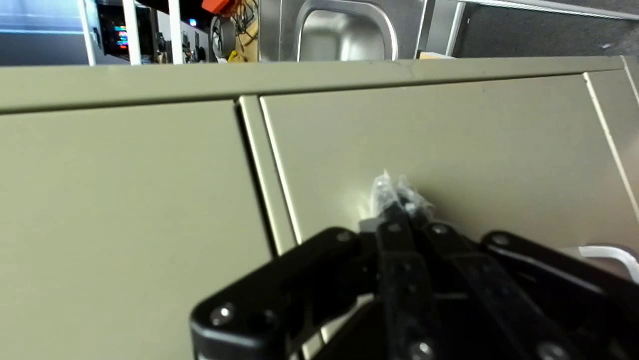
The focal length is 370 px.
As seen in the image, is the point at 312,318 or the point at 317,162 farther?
the point at 317,162

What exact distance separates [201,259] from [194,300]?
15 millimetres

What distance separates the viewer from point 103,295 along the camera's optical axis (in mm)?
127

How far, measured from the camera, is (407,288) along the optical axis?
0.09 metres

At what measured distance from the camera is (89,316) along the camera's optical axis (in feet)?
0.41

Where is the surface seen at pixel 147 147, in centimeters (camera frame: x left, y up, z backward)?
(6.8, 1.3, -14.2)

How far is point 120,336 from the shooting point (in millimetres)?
126

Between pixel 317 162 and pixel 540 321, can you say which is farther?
pixel 317 162

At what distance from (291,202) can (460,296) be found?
84mm

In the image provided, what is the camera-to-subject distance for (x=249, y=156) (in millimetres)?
157

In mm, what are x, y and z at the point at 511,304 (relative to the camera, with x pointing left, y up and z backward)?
(-45, -29, -86)

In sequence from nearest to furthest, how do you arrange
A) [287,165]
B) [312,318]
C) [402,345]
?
[402,345] < [312,318] < [287,165]

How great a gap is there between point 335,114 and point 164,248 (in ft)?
0.31

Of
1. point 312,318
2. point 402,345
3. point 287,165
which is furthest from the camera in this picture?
point 287,165

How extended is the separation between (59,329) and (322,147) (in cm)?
11.8

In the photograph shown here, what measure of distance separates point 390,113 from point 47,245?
153 millimetres

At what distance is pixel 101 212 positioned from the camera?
13.2 cm

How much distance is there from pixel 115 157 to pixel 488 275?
0.434ft

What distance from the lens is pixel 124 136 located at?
14.0 centimetres

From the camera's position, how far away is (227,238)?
14.6 cm

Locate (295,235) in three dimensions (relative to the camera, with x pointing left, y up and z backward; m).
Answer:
(0.011, -0.023, -0.157)

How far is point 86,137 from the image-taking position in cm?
13.5

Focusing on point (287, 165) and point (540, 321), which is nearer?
point (540, 321)
